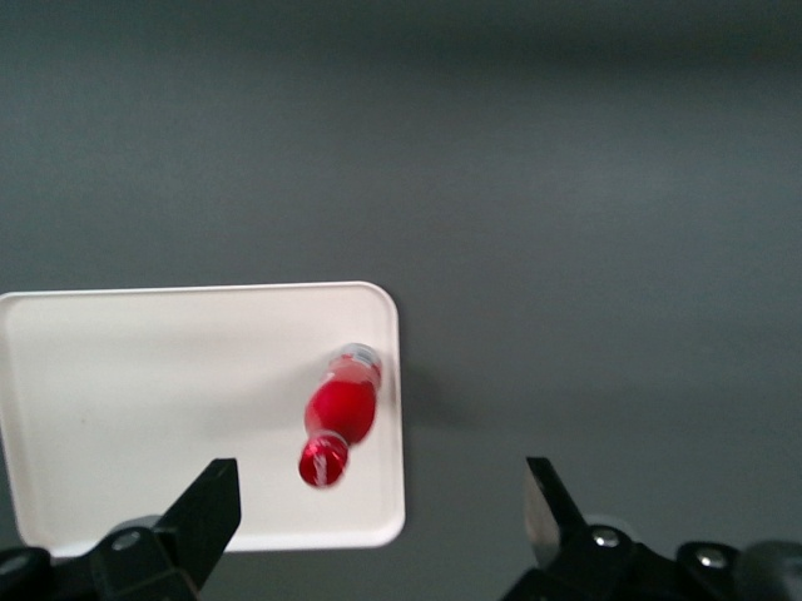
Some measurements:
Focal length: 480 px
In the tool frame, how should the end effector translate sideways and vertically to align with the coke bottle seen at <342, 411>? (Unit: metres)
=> Left: 0.034 meters, then down: 0.043 meters
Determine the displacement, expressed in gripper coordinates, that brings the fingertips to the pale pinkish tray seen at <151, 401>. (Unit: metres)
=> Left: 0.236 meters, then down: 0.081 meters, then forward: 0.295 meters
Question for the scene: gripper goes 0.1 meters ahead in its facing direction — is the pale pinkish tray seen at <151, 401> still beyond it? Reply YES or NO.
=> YES
